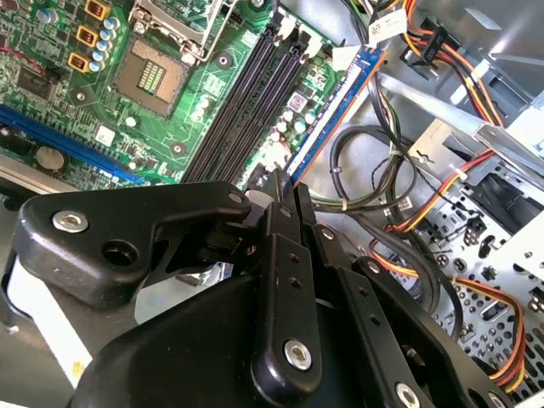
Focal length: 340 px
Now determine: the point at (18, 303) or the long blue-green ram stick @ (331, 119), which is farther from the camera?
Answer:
the long blue-green ram stick @ (331, 119)
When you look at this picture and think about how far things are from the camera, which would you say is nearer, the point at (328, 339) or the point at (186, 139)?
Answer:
the point at (328, 339)
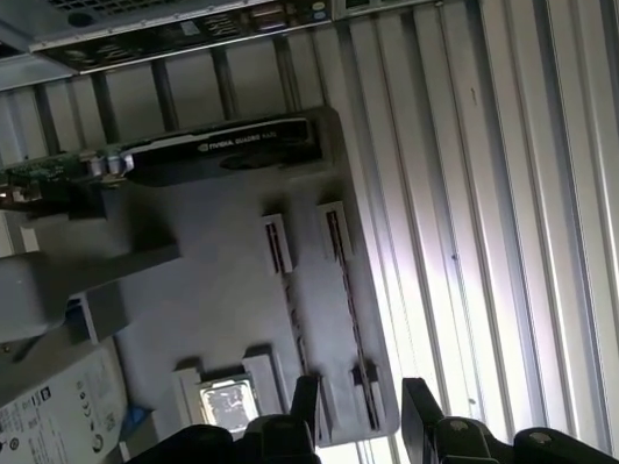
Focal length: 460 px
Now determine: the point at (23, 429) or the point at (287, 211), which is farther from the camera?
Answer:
the point at (287, 211)
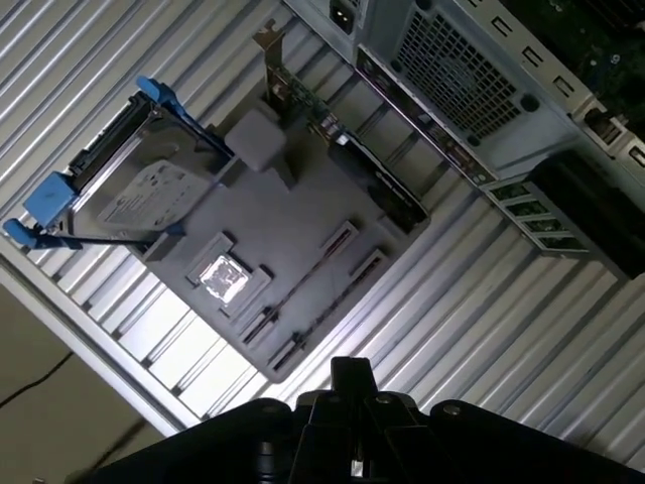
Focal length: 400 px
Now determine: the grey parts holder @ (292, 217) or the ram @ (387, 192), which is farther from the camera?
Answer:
the grey parts holder
